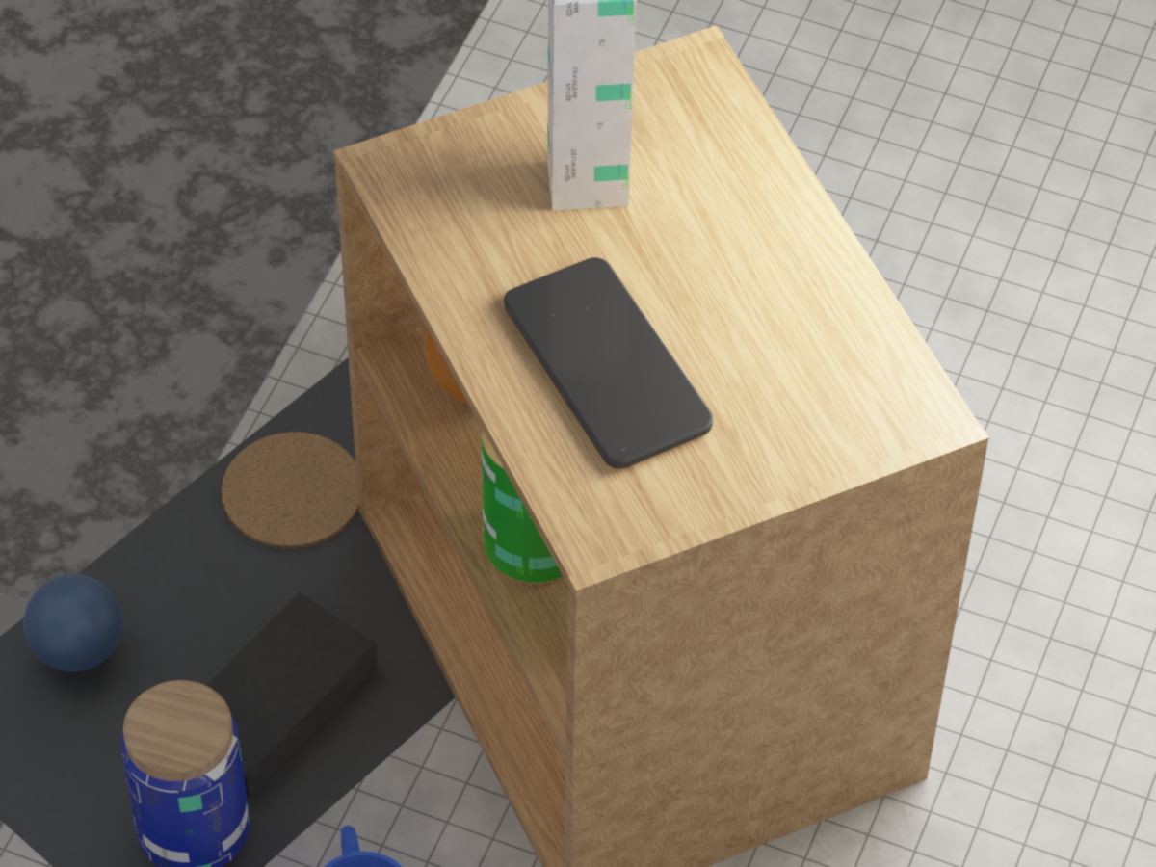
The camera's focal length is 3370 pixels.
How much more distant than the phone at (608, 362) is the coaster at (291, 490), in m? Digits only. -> 0.42
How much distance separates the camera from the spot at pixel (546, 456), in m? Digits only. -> 1.95
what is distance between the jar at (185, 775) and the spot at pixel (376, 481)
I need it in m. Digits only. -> 0.32
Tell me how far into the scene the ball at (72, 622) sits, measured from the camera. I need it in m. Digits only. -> 2.27
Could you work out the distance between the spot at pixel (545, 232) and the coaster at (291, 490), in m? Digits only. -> 0.43
